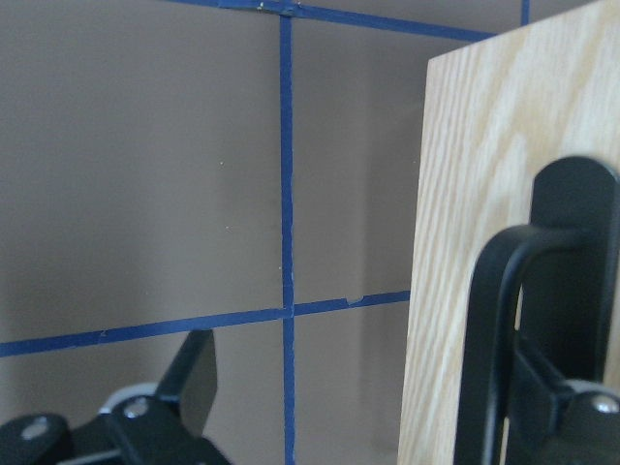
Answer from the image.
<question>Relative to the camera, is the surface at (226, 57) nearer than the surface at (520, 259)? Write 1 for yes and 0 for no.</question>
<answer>0</answer>
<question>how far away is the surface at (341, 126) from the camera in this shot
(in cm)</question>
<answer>36.8 centimetres.</answer>
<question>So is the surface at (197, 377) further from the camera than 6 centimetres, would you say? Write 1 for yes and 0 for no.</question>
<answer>1</answer>
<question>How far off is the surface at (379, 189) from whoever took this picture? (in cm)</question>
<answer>38.9 centimetres.</answer>
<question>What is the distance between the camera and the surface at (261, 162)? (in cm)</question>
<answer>34.7 centimetres.</answer>
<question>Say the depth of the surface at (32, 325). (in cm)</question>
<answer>30.3 centimetres.</answer>
